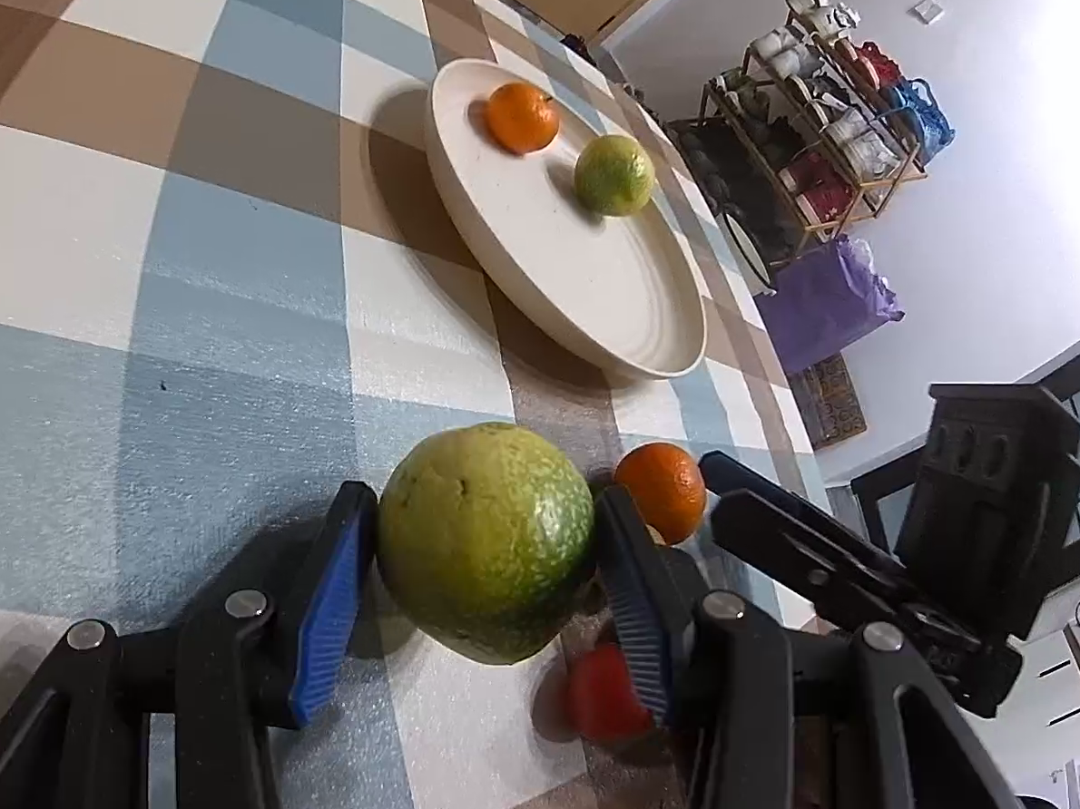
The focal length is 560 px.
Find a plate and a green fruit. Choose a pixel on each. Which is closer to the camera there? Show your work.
Plate: pixel (613, 290), depth ≈ 34.5 cm
Green fruit: pixel (487, 515), depth ≈ 9.9 cm
Compare the depths: 9.9 < 34.5
Closer: green fruit
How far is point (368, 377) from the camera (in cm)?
19.1
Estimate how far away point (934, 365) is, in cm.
143.3
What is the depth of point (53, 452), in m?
0.109
